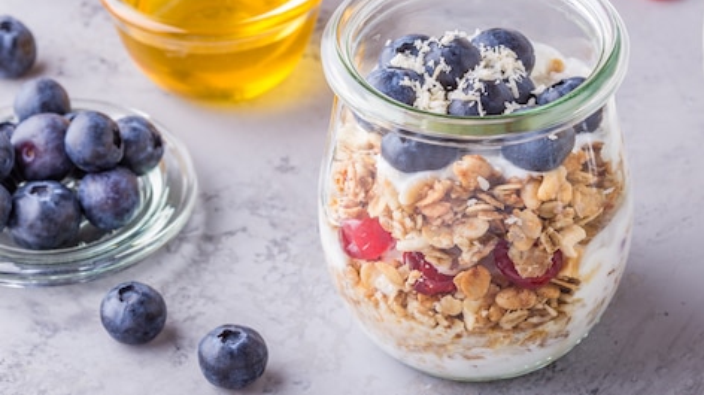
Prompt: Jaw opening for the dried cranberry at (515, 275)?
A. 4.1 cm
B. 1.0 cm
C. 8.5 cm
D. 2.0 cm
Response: B.

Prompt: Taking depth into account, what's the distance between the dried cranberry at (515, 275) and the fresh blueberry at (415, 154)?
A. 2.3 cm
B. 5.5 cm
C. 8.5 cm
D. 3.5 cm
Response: D.

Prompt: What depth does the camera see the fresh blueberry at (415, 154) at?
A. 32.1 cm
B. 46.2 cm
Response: B.

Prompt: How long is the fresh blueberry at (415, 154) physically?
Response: 1.6 cm

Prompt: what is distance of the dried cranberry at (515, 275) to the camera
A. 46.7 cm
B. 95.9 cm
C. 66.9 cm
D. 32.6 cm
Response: A.

